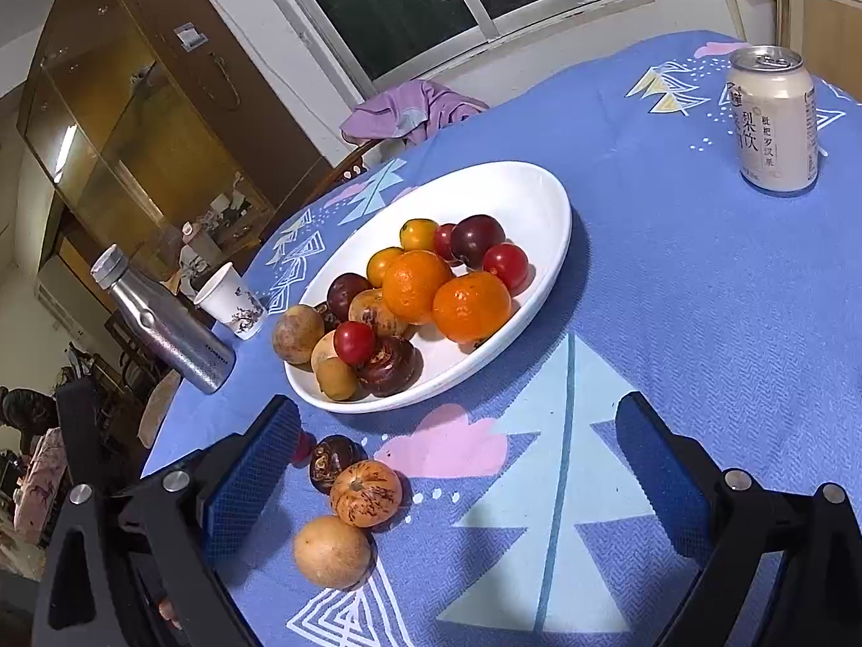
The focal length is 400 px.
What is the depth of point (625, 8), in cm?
98.9
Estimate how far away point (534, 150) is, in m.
0.407
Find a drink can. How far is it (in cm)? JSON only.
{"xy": [769, 81], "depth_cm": 15.5}
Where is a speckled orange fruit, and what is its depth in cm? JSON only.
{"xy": [473, 304], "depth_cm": 21.8}
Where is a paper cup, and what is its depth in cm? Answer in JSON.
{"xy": [223, 296], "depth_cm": 42.0}
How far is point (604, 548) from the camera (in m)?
0.132
